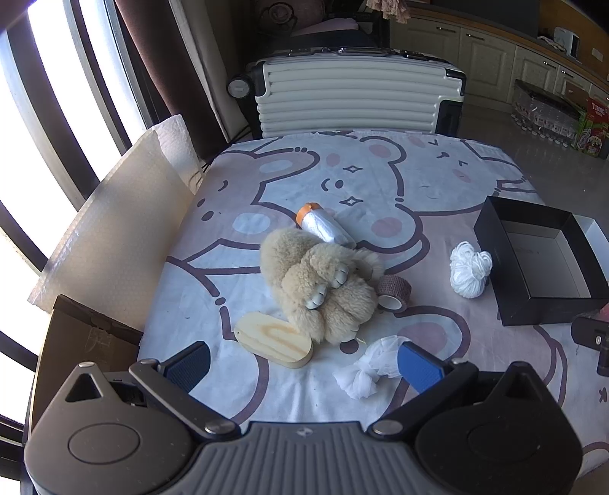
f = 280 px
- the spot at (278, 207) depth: 46.0 cm.
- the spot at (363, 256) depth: 33.6 cm.
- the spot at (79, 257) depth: 31.5 cm.
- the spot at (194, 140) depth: 58.0 cm.
